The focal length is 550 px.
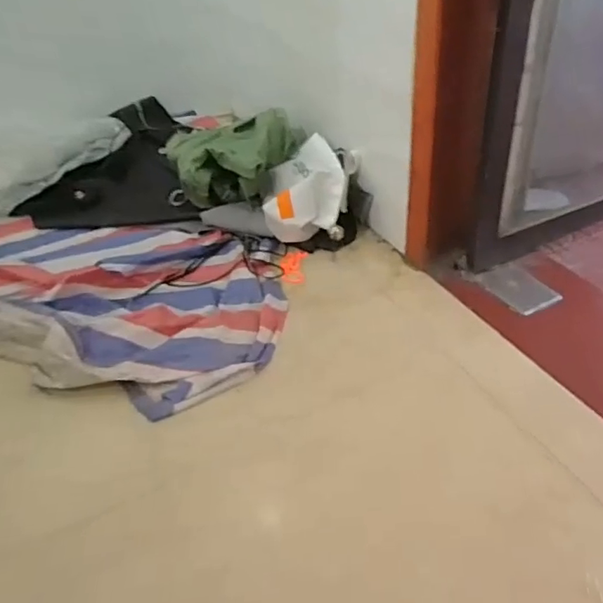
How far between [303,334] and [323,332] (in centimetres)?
4.5

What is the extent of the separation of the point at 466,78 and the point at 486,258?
1.519 ft

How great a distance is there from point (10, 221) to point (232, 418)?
3.488 feet

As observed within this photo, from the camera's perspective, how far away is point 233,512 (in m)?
1.107

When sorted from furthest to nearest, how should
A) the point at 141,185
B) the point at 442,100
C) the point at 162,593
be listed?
the point at 141,185 > the point at 442,100 > the point at 162,593

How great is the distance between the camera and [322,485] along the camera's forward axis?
0.895 meters

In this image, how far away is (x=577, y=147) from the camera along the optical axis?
1669 mm

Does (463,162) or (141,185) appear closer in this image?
(463,162)

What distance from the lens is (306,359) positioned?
1185 mm

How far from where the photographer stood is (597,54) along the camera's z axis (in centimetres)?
155.5

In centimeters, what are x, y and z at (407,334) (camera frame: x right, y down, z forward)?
(23.2, 6.9, 118.7)

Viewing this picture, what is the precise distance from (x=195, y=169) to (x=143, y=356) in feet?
1.885

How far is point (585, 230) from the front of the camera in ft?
5.305

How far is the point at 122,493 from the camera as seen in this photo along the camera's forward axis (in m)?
1.070

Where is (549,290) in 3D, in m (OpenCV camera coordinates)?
(0.612, -0.027, 1.296)

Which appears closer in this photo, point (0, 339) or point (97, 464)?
point (97, 464)

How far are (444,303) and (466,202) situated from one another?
25.3 centimetres

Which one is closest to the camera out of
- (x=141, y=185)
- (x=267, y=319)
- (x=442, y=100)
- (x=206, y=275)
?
(x=442, y=100)

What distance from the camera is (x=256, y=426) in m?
1.172

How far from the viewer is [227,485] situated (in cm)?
111.9

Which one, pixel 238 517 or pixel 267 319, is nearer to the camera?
pixel 238 517

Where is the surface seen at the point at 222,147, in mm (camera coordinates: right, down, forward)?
(-209, -421, 1486)

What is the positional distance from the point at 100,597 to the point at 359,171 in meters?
1.115
